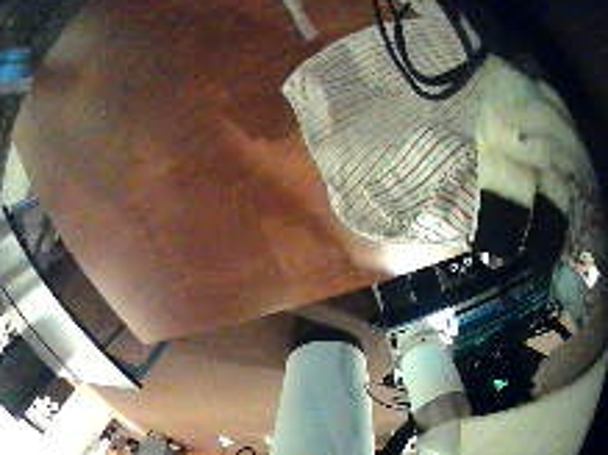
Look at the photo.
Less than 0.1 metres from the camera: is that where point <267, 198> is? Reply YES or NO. NO.
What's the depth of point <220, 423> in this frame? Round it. 1.8 metres.
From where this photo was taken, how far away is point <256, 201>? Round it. 0.2 metres.
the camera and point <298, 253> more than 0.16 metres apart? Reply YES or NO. YES.
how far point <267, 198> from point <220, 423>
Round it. 3.2 metres.
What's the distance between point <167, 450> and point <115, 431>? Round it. 3.1 metres.
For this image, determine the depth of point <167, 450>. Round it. 2.1 metres.
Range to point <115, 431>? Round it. 2.5 metres.
